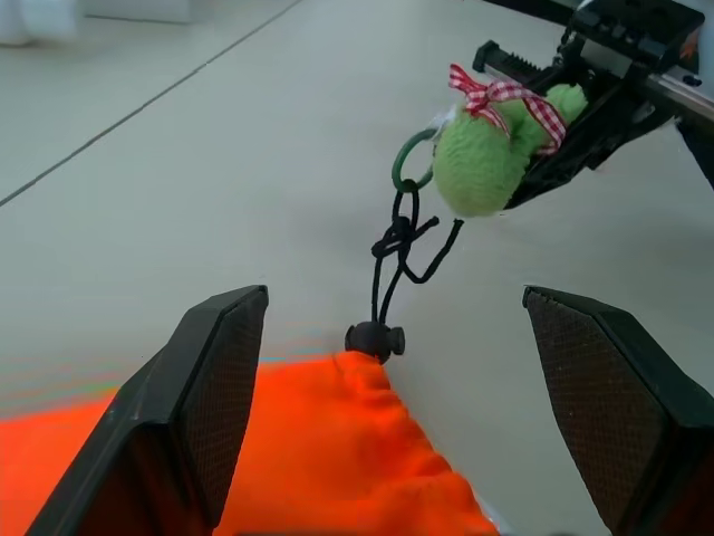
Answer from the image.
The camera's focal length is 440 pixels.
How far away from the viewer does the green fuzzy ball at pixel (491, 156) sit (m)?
0.13 m

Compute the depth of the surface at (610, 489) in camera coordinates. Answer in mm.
70 mm

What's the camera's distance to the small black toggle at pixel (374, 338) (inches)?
6 in

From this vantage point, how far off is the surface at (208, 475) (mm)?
65 mm

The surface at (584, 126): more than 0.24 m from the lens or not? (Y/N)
N

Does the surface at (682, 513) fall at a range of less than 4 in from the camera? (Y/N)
Y

